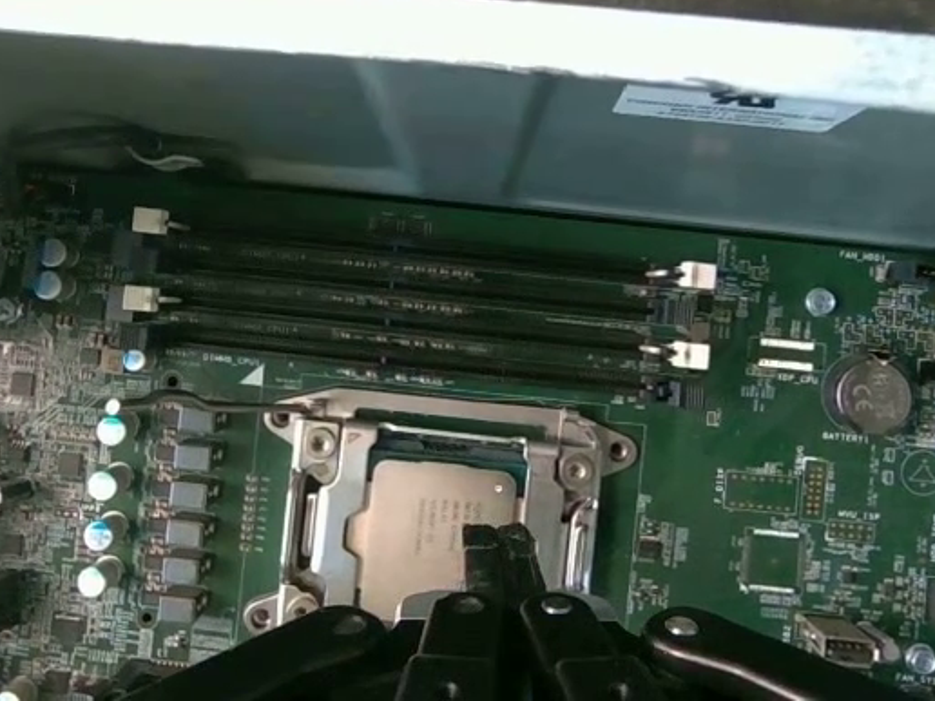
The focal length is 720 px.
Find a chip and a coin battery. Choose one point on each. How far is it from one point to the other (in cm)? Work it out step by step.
Chip: pixel (423, 504), depth ≈ 18.9 cm
Coin battery: pixel (863, 397), depth ≈ 19.1 cm
Difference in the image plane ≈ 12.1 cm
Depth difference = 19.1 - 18.9 = 0.2 cm
Total distance = sqrt(difference in the image plane^2 + depth difference^2) = sqrt(12.1^2 + 0.2^2) = 12.1 cm
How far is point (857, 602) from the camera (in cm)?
19.5
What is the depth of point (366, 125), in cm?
13.9
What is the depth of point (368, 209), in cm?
20.1
